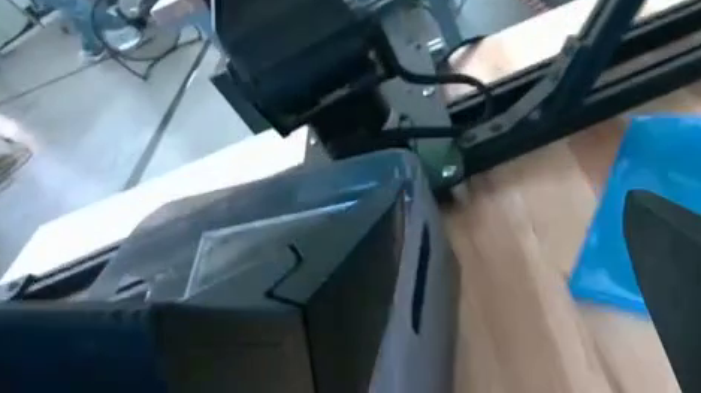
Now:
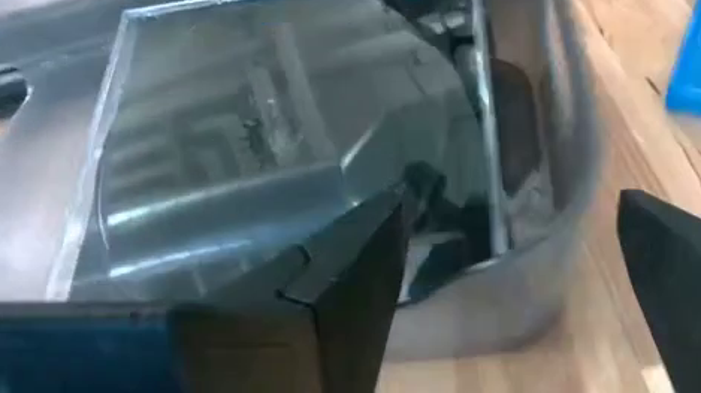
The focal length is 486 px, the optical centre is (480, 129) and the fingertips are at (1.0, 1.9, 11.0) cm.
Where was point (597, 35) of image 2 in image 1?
[529, 229]
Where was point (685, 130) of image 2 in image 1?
[581, 314]
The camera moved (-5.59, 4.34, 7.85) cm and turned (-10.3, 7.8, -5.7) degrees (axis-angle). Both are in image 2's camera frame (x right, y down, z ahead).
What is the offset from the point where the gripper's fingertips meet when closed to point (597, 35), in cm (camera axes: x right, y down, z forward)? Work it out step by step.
Match in image 1: (529, 229)
Lens distortion: small
Corrected for the turn = (529, 229) rotated by (10.3, -7.8, 5.7) degrees = (457, 141)
Disparity in x = 457 - 597 = -140 px
Pixels from centre = 457 - 480 = -23 px
Depth = (focal length * move right - pixels from centre * move ahead) / disparity = (486 * (-5.59) - (-23) * 7.85) / (-140) = (-2716.74 - (-180.55)) / (-140) = -2536.19 / (-140) = 18.1 cm
Right of the camera = (x - centre x) * depth / focal length = (597 - 480) * 18.1 / 486 = 4.4 cm
Down from the camera = (y - centre y) * depth / focal length = (35 - 129) * 18.1 / 486 = -3.5 cm
From the fingertips = (right, down, depth) - fingertips = (4.4, -3.5, 18.1) - (1.0, 1.9, 11.0) = (3.4, -5.4, 7.1) cm
Between the fingers? no
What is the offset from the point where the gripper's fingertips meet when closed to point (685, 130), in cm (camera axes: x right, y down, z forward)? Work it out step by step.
Match in image 1: (581, 314)
Lens distortion: small
Corrected for the turn = (581, 314) rotated by (10.3, -7.8, 5.7) degrees = (497, 223)
Disparity in x = 497 - 685 = -188 px
Pixels from centre = 497 - 480 = 17 px
Depth = (focal length * move right - pixels from centre * move ahead) / disparity = (486 * (-5.59) - 17 * 7.85) / (-188) = (-2716.74 - 133.45) / (-188) = -2850.19 / (-188) = 15.2 cm
Right of the camera = (x - centre x) * depth / focal length = (685 - 480) * 15.2 / 486 = 6.4 cm
Down from the camera = (y - centre y) * depth / focal length = (130 - 129) * 15.2 / 486 = 0.0 cm
From the fingertips = (right, down, depth) - fingertips = (6.4, 0.0, 15.2) - (1.0, 1.9, 11.0) = (5.4, -1.9, 4.2) cm
Between the fingers? no
